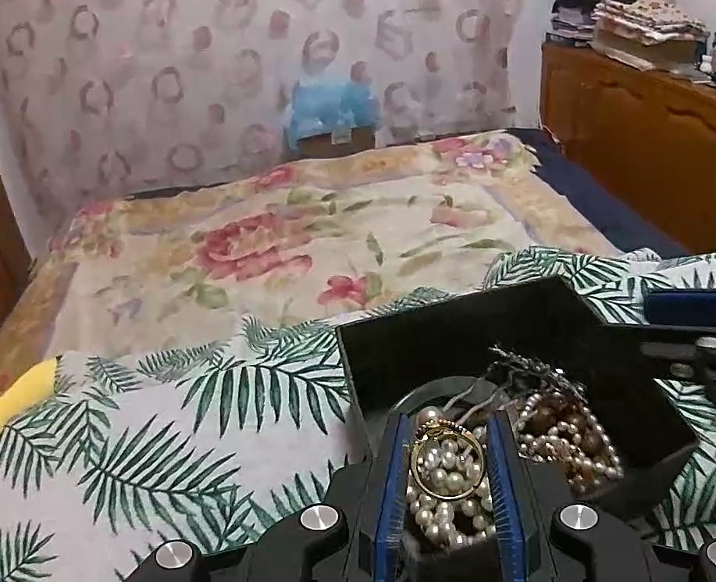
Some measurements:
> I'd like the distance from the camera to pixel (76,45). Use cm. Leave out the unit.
151.4
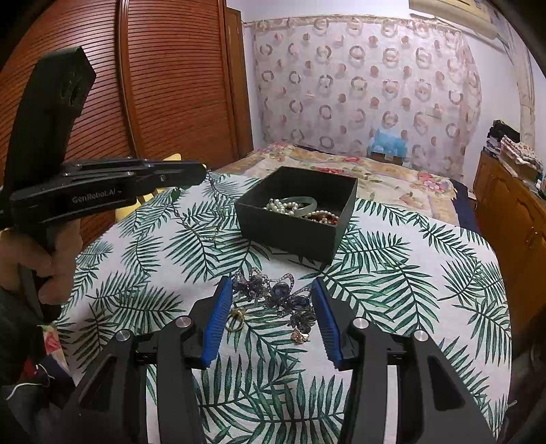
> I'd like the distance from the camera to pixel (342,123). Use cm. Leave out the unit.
177.6
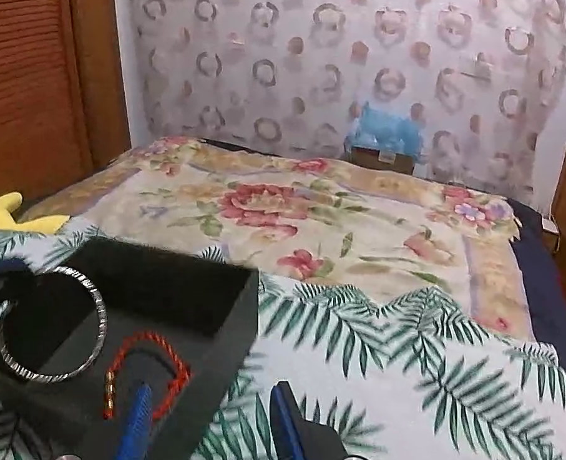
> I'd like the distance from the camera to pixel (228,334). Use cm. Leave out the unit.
18.8
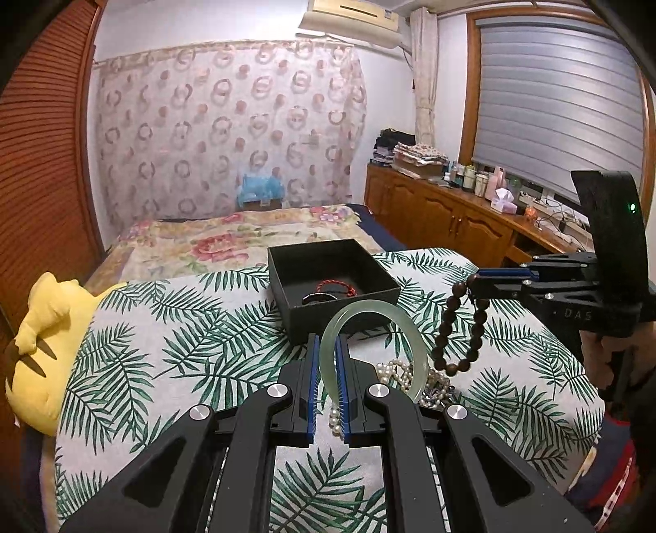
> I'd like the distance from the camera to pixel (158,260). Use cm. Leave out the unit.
91.9
